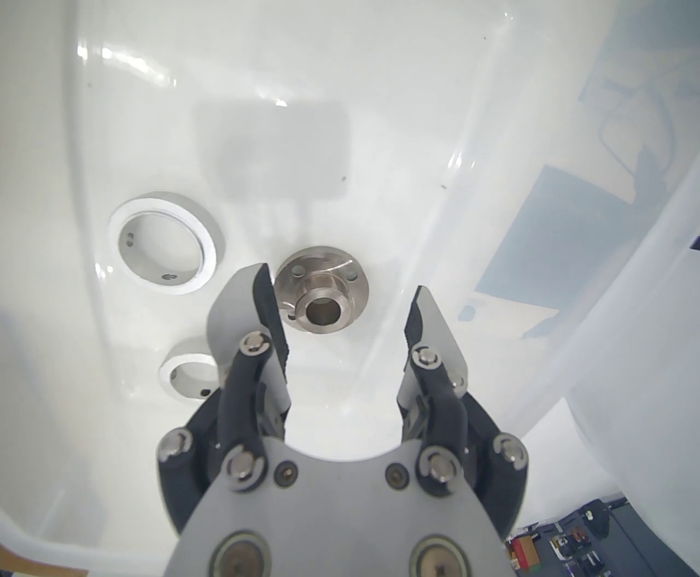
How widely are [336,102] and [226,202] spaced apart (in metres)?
0.070

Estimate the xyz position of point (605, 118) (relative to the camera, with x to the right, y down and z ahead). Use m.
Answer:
(0.143, -0.094, 0.127)

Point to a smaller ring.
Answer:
[185, 379]

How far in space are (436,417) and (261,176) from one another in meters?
0.124

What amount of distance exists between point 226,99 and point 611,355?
29.3 centimetres

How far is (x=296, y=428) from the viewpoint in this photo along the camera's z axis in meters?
0.228

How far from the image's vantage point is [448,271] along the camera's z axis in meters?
0.165

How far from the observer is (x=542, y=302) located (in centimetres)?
19.0

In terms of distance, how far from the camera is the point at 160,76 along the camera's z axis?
0.101 m

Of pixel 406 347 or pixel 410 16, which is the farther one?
pixel 406 347

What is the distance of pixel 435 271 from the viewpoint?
16.4 cm

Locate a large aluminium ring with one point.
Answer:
(166,242)

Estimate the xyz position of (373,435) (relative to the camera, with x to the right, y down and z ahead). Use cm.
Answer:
(3.1, 13.8, 24.9)

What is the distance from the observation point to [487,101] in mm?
119

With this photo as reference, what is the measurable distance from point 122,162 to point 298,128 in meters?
0.083

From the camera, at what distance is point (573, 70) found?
114mm

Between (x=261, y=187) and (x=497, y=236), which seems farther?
(x=497, y=236)

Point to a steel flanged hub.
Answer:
[321, 295]

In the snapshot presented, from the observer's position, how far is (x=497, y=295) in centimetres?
18.0

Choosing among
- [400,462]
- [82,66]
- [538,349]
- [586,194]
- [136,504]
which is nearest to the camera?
[400,462]
